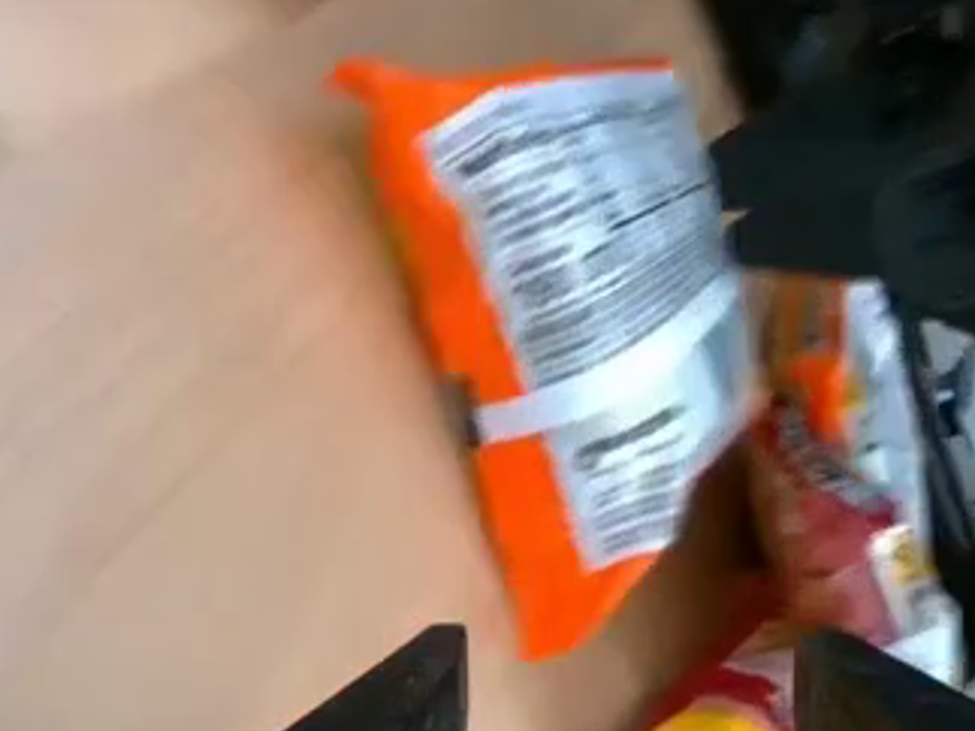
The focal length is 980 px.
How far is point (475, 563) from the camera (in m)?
0.206
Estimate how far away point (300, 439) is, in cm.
17.0
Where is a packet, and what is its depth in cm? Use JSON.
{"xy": [538, 167], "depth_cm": 19.0}
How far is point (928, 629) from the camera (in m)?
0.253
